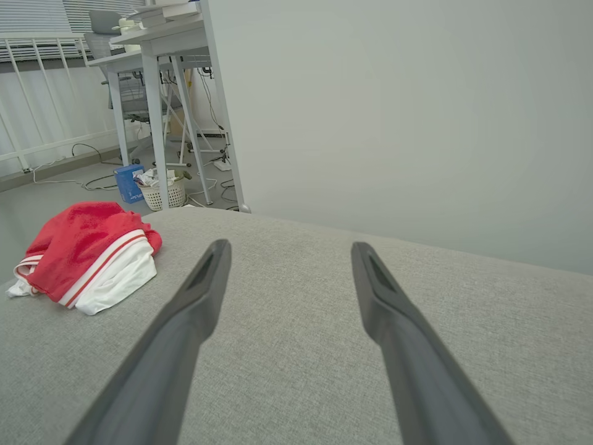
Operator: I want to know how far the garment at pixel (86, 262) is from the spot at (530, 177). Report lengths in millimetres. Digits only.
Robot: 654
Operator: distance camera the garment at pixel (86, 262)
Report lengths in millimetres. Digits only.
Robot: 355
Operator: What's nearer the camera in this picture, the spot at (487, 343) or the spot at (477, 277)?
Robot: spot at (487, 343)
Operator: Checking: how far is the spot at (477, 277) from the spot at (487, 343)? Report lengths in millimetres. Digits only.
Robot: 104
